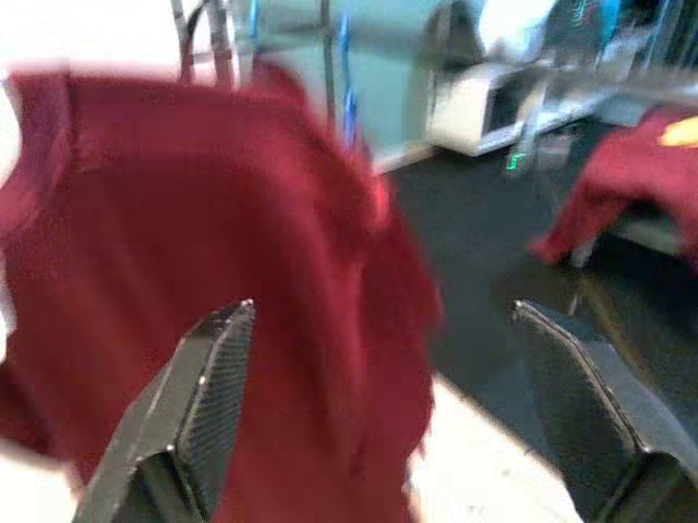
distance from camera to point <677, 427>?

7.1 cm

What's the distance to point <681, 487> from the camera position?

6.6 cm

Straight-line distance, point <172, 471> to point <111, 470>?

0.9 cm

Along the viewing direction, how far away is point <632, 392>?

7.5 cm

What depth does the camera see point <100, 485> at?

6.7 cm

